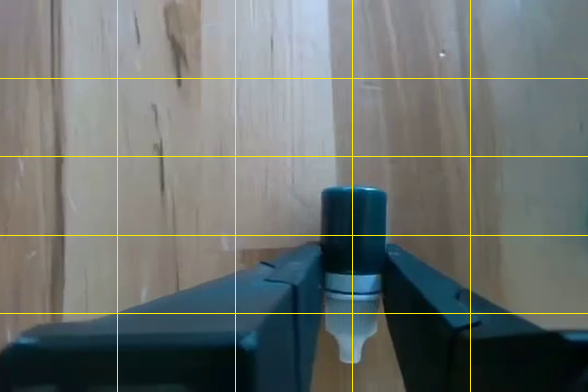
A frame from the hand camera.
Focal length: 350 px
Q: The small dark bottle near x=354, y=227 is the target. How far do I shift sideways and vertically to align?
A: 0.1 inches left, 0.5 inches up
